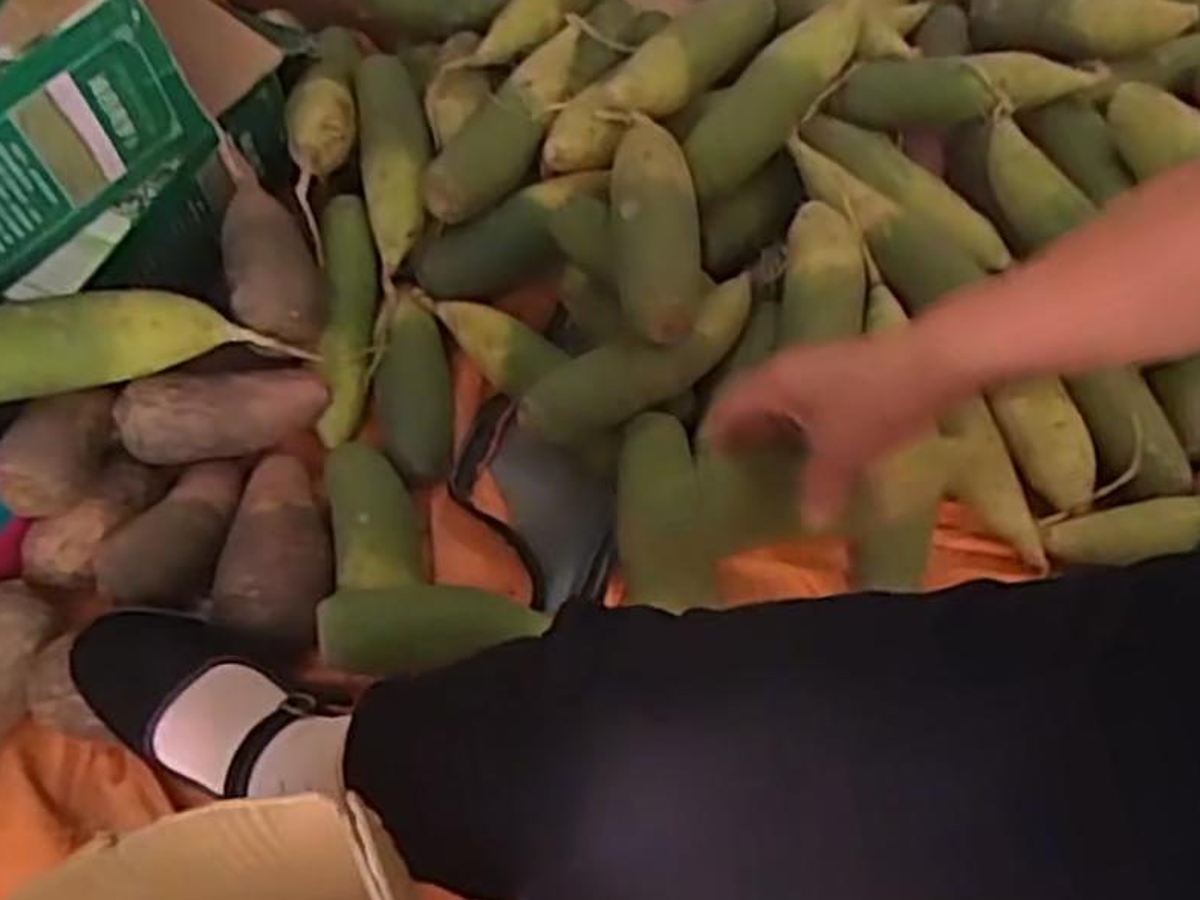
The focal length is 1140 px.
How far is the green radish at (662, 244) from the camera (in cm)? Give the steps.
Endpoints: (646, 116), (665, 345)
Real span ≈ 16.3 cm
Span in the image = √((665 − 646)² + (345 − 116)²) = 230 px
Depth = focal length × real span / span in the image = 1140 × 16.3 / 230 = 80.8 cm
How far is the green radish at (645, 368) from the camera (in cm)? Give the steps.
Endpoints: (518, 420), (751, 305)
Real span ≈ 18.0 cm
Span in the image = √((751 − 518)² + (420 − 305)²) = 260 px
Depth = focal length × real span / span in the image = 1140 × 18.0 / 260 = 78.9 cm
